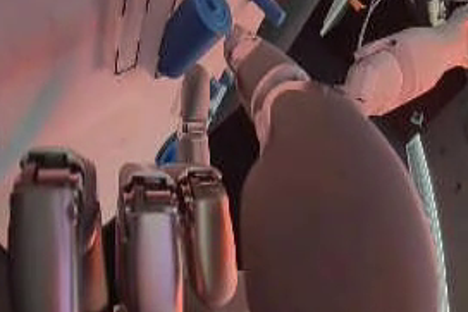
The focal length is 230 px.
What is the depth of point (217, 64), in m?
0.294
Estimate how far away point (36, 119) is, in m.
0.111
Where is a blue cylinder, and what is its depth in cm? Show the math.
Location: (203, 16)
Endpoints: (173, 15), (207, 49)
Apparent span = √((207 - 173)² + (49 - 15)²) = 48 px
True span ≈ 2.9 cm
Distance from the camera = focal length × true span / apparent span = 230 × 2.9 / 48 = 13.9 cm
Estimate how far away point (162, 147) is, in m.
0.335
